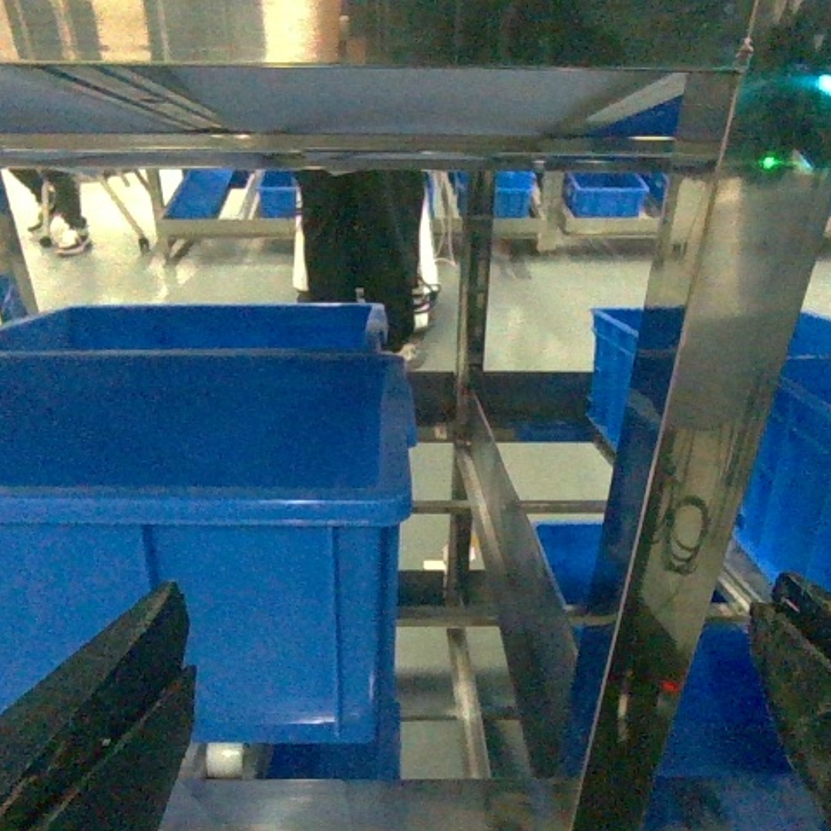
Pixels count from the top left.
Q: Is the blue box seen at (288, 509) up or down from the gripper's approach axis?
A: It's down.
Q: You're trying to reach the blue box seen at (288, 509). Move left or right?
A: Easy: left.
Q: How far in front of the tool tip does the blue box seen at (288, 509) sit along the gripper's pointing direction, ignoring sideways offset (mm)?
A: Roughly 207 mm.
